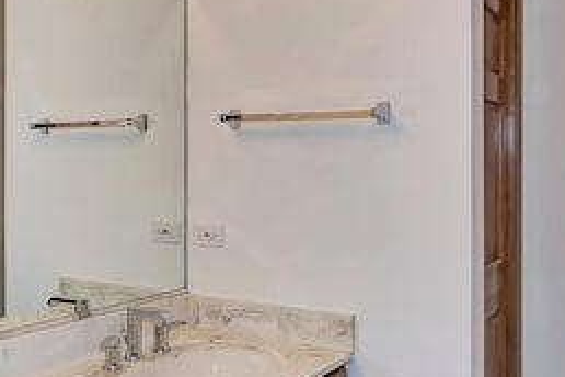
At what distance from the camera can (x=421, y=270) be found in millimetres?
1948

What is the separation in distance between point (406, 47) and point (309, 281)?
69cm

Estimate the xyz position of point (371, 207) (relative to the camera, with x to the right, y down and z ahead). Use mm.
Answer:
(226, 47, 2004)

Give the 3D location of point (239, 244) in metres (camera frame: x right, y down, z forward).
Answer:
(-0.14, 0.17, 2.21)

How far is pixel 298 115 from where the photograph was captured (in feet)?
6.76

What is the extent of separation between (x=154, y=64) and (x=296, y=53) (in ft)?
1.50

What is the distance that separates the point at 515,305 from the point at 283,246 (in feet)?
4.08

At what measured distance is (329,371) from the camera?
1.92m

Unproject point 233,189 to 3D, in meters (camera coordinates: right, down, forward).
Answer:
(-0.16, 0.00, 2.21)

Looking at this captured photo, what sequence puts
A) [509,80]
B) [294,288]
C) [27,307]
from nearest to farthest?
[27,307] < [294,288] < [509,80]

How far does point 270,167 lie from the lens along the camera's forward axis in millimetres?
2152

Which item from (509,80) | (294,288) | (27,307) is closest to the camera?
(27,307)

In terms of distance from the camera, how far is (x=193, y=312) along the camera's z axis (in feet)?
7.43

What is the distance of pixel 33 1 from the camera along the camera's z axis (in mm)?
1856

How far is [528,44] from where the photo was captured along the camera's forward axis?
2955mm

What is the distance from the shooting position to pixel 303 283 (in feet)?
6.93

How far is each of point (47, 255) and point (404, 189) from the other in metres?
0.97

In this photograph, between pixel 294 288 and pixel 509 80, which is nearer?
pixel 294 288

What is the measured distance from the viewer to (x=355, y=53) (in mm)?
2006

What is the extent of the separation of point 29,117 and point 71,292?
497 mm

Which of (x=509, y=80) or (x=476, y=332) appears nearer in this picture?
(x=476, y=332)

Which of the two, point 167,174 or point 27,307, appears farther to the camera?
point 167,174

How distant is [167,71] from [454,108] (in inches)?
34.6
